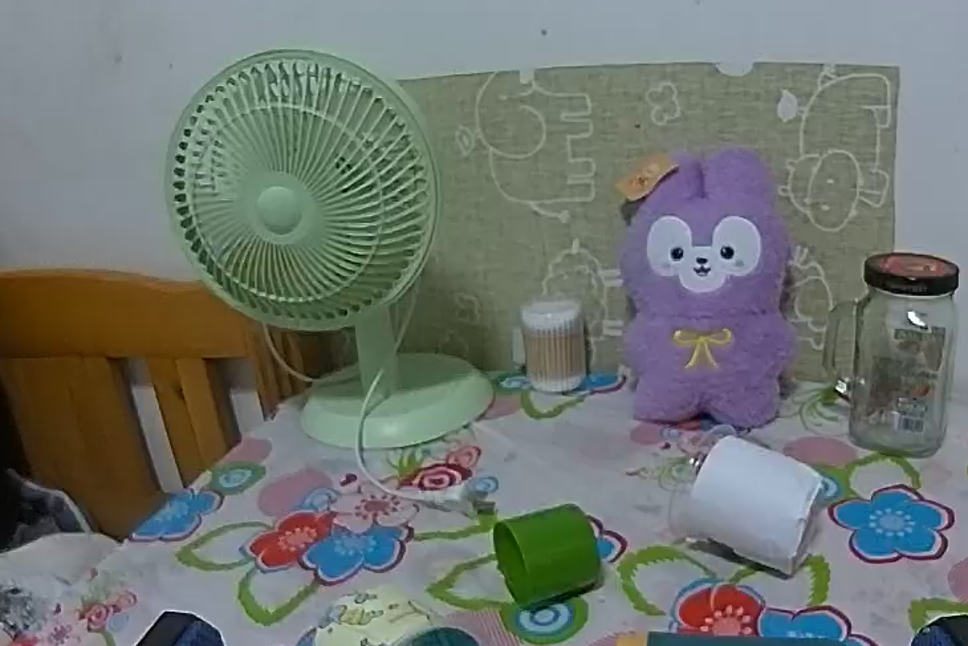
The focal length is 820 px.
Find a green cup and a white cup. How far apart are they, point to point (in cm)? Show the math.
Green cup: at (548, 556), depth ~ 44.6 cm
White cup: at (752, 502), depth ~ 45.7 cm
Offset in the image plane ~ 12.0 cm
Depth offset = 45.7 - 44.6 = 1.1 cm
Straight-line distance = sqrt(offset in the image plane**2 + depth offset**2) = sqrt(12.0**2 + 1.1**2) = 12.1 cm
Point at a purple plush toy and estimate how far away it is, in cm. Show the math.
Location: (706, 304)
Edge pixels: (703, 156), (711, 425)
Size in pixels = sqrt((711 - 703)**2 + (425 - 156)**2) = 269 px
Actual size ~ 22.4 cm
Depth = focal length * actual size / size in pixels = 820 * 22.4 / 269 = 68.3 cm
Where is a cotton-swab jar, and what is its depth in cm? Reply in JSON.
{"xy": [554, 344], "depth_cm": 72.9}
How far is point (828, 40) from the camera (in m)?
0.613
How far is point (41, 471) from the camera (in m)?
1.001
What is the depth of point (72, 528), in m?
0.968
